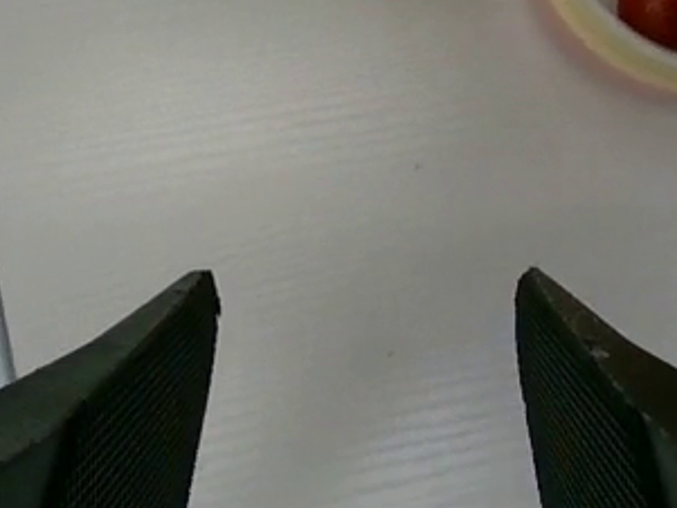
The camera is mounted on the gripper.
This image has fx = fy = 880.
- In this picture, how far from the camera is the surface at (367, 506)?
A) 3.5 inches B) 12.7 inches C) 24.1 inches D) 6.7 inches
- B) 12.7 inches
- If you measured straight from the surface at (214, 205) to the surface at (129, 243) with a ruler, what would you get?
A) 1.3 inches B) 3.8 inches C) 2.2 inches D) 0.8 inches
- A) 1.3 inches
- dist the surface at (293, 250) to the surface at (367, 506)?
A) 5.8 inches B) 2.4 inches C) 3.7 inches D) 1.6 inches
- C) 3.7 inches
